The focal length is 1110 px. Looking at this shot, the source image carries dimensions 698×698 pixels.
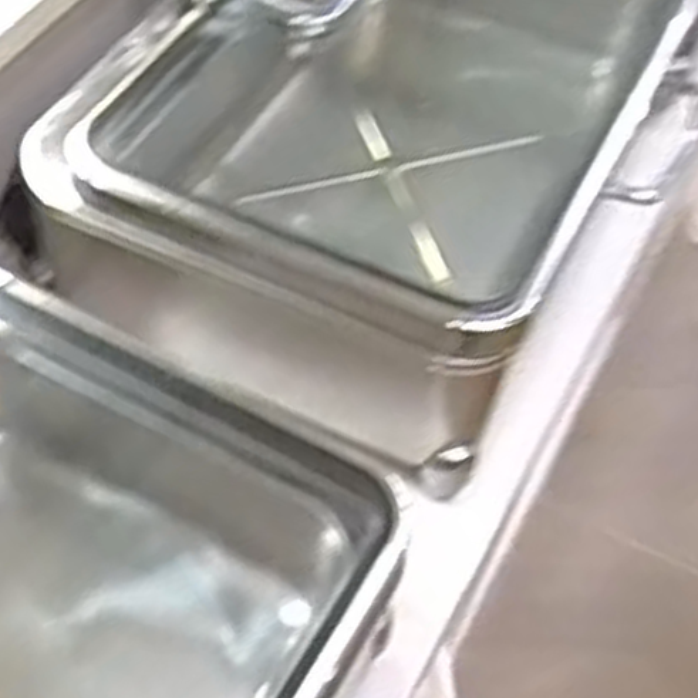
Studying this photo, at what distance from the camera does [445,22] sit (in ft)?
3.867

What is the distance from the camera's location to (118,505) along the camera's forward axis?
0.775 m

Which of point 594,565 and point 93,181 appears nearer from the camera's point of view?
point 93,181

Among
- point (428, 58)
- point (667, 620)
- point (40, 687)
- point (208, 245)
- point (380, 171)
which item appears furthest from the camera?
point (667, 620)

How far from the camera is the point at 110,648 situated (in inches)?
27.27

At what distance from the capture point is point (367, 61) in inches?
47.03

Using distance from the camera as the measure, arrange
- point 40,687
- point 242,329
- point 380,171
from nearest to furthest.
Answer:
point 40,687 → point 242,329 → point 380,171

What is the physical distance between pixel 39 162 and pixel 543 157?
0.508 meters

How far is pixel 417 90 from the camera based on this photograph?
1.195 meters

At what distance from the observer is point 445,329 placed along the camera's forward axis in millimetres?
769

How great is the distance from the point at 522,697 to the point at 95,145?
125.9 cm

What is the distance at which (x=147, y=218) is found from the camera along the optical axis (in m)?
0.830

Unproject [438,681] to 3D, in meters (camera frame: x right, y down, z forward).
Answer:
(0.105, 0.392, 1.301)

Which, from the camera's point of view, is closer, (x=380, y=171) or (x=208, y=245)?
(x=208, y=245)

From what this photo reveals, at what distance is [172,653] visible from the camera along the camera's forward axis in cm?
70.1

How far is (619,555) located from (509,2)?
37.99 inches

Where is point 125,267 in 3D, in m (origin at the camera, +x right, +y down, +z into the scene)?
(-0.182, -0.066, 0.903)

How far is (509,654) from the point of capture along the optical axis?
5.860ft

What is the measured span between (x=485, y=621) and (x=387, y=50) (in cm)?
97.9

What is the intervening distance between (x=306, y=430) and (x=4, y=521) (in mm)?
244

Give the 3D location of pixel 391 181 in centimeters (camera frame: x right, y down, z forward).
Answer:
(3.5, -14.8, 103.4)

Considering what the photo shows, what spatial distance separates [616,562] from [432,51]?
0.952m

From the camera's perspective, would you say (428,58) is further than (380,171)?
Yes
